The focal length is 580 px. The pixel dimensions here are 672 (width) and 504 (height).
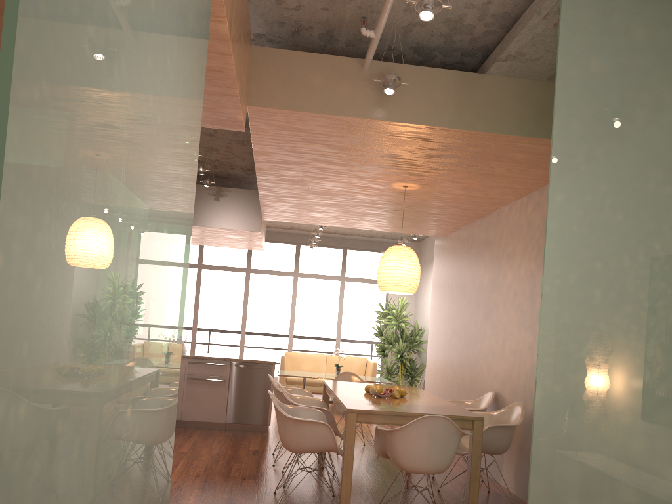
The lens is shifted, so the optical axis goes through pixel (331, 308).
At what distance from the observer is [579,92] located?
9.51 ft

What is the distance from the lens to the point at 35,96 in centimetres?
67

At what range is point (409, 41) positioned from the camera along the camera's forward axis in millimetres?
4001

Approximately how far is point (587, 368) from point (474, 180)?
2.72m

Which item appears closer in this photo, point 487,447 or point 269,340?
point 487,447

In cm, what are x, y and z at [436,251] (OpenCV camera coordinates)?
(156, -85, 859)

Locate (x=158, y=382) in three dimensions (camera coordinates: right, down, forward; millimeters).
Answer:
(-464, 198, 1549)

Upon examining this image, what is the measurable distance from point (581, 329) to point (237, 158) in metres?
5.37

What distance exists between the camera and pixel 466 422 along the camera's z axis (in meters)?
4.29

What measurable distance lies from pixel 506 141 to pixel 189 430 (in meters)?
4.98

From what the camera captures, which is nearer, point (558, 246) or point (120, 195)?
point (120, 195)

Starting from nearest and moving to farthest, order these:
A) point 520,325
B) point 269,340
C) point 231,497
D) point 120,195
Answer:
point 120,195 < point 231,497 < point 520,325 < point 269,340

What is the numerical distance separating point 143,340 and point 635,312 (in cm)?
251

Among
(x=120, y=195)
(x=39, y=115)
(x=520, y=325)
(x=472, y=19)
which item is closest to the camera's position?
(x=39, y=115)

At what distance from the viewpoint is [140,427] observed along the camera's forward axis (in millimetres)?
1370

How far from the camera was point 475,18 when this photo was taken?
3.65 meters

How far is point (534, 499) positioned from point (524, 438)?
248 cm

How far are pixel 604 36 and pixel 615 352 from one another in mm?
1589

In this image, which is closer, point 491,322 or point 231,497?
point 231,497

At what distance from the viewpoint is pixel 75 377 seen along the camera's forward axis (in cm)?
89

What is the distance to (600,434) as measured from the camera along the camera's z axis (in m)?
2.87

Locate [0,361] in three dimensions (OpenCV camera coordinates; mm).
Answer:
(-365, 59, 638)

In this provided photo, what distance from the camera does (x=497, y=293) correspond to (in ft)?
19.9
